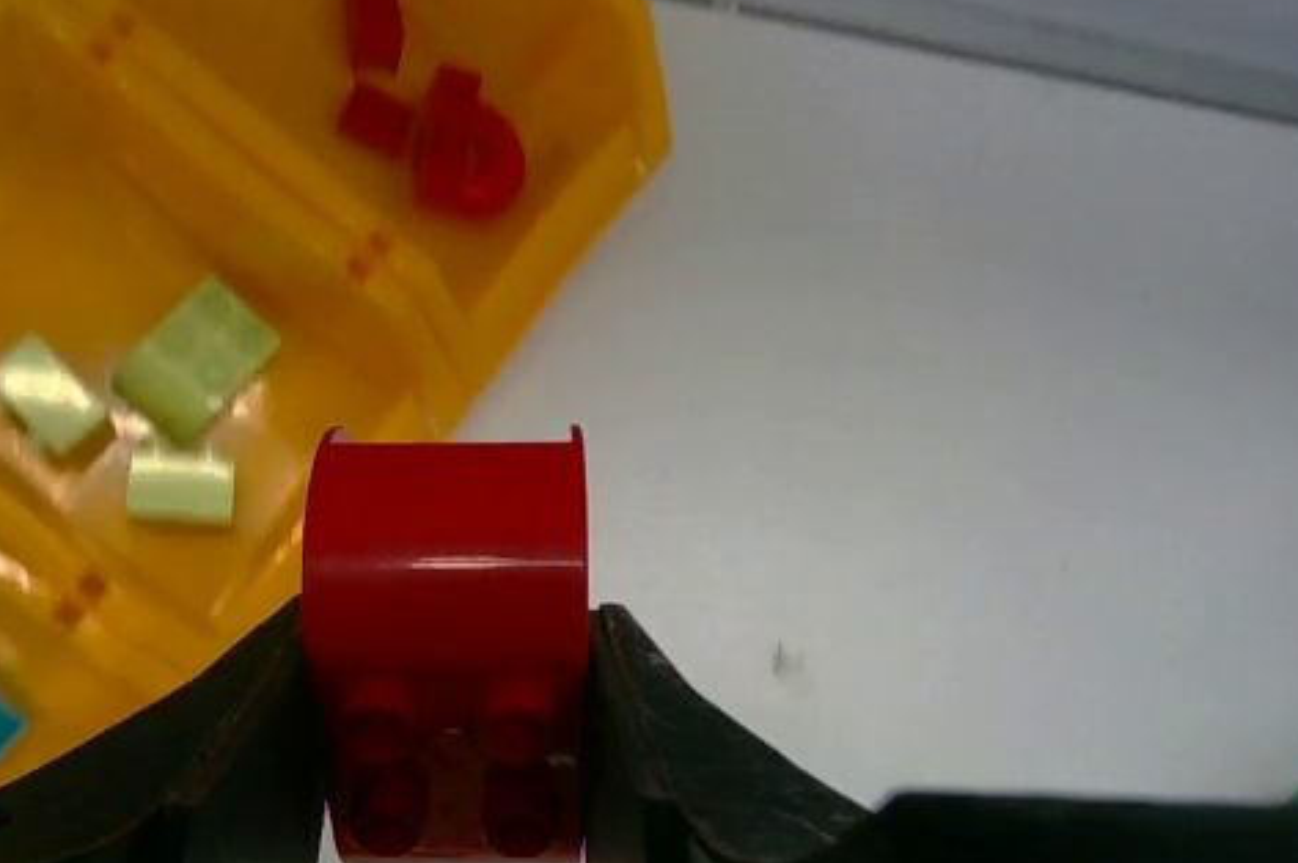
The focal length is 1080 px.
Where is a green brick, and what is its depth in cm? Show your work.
Position in the image: (210, 344)
Endpoints: (147, 415), (244, 306)
Size in pixels = √((244 − 147)² + (415 − 306)²) = 146 px
Actual size ≈ 4.6 cm
Distance from the camera = focal length × actual size ÷ size in pixels = 1080 × 4.6 ÷ 146 = 34.0 cm
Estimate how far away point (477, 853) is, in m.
0.13
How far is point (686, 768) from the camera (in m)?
0.09
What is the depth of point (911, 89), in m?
0.45
